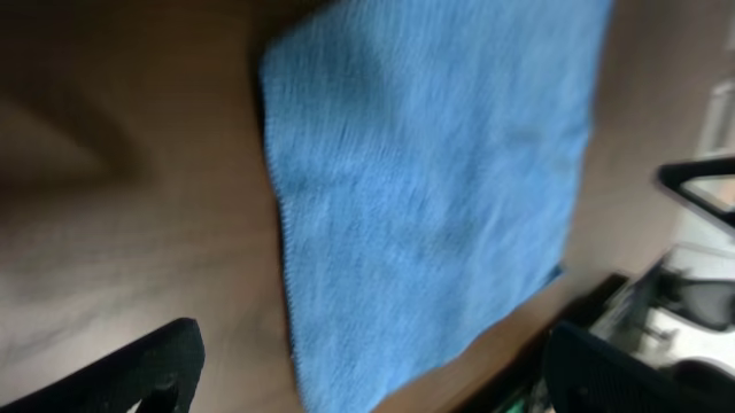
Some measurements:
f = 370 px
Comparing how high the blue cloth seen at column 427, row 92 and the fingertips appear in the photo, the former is higher.
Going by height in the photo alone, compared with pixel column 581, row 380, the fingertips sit higher.
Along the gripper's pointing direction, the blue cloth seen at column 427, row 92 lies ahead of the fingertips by 136 millimetres.
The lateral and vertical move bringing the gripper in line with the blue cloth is 32 millimetres right and 40 millimetres up.
